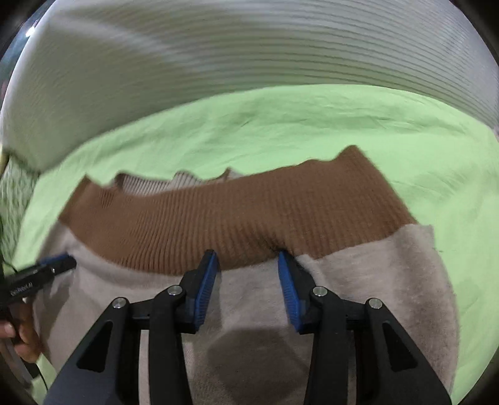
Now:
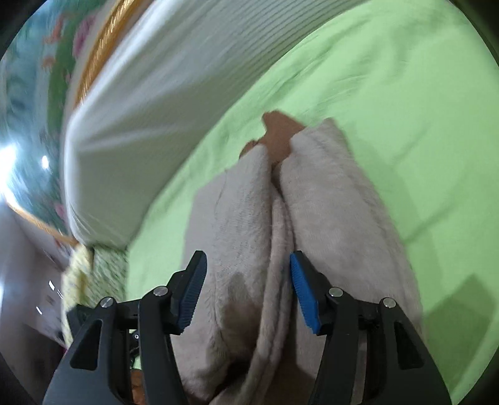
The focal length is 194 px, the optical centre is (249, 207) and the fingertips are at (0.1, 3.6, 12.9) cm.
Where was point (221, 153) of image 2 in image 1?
[227, 135]
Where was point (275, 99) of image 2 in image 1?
[349, 125]
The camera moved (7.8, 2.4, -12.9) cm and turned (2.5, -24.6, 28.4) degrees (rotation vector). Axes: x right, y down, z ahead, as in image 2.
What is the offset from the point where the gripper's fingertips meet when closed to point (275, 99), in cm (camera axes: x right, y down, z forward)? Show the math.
Match in image 1: (349, 125)
Lens distortion: large, but it mostly cancels out here
Without the rotation = (349, 125) rotated by (-2.5, 24.6, -28.4) degrees = (407, 37)
Disparity in x = 407 - 275 = 132 px
Pixels from centre = 407 - 249 = 158 px
Depth = (focal length * move right - pixels from centre * move ahead) / disparity = (194 * 7.8 - 158 * (-12.9)) / 132 = (1513.2 - (-2038.2)) / 132 = 3551.4 / 132 = 26.9 cm
Right of the camera ~ 4.1 cm
Down from the camera ~ -17.0 cm
Offset = (right, down, depth) - fingertips = (4.1, -17.0, 26.9) - (0.1, 3.6, 12.9) = (4.0, -20.6, 14.0) cm
Between the fingers? no
